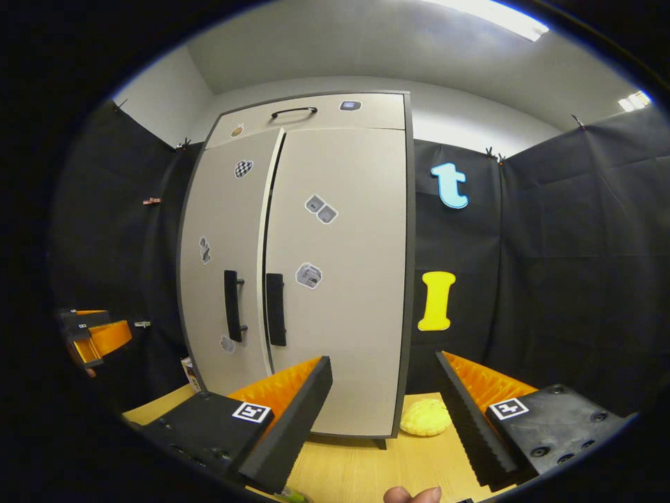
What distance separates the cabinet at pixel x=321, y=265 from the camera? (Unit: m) 0.369 metres.
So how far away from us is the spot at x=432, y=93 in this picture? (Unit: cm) 129.2 centimetres.
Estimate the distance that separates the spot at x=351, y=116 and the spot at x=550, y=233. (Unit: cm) 96.6 centimetres.
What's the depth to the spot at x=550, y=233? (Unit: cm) 63.6 centimetres.
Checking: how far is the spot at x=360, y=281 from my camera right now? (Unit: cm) 36.5 centimetres.
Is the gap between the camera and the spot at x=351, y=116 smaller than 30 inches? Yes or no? Yes.
